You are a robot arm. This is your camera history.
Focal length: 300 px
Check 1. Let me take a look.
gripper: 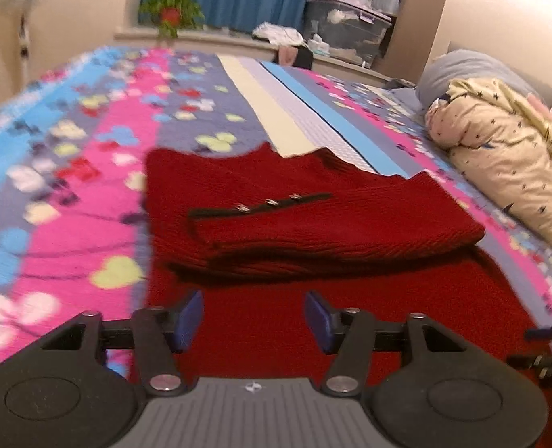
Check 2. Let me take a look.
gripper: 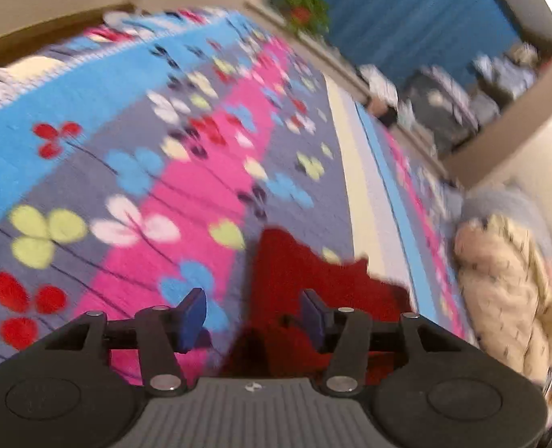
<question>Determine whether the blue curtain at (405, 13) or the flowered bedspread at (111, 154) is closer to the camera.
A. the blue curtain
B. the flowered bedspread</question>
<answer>B</answer>
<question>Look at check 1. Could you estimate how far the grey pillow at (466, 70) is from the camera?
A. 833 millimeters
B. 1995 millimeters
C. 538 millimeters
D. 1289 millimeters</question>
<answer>A</answer>
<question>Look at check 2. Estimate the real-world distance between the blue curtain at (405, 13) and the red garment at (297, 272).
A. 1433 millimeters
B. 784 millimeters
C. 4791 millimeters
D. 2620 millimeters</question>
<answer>D</answer>
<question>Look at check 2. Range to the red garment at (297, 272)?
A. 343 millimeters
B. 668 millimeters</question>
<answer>A</answer>
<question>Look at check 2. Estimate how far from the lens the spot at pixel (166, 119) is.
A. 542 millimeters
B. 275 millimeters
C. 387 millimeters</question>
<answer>C</answer>
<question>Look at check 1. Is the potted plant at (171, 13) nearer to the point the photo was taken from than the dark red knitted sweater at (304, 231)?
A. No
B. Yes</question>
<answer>A</answer>
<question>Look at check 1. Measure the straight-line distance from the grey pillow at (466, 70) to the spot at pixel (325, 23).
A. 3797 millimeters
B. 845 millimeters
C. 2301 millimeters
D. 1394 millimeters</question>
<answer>D</answer>
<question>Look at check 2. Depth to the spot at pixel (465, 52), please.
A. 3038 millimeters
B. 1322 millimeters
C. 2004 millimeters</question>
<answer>C</answer>
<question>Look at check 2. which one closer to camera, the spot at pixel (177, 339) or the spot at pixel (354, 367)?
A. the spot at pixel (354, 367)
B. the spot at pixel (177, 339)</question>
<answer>A</answer>
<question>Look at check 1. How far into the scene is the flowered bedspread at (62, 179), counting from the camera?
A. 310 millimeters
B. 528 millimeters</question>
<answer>A</answer>
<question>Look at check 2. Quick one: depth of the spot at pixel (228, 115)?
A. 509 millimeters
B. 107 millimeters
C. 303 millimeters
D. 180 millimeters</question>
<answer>A</answer>
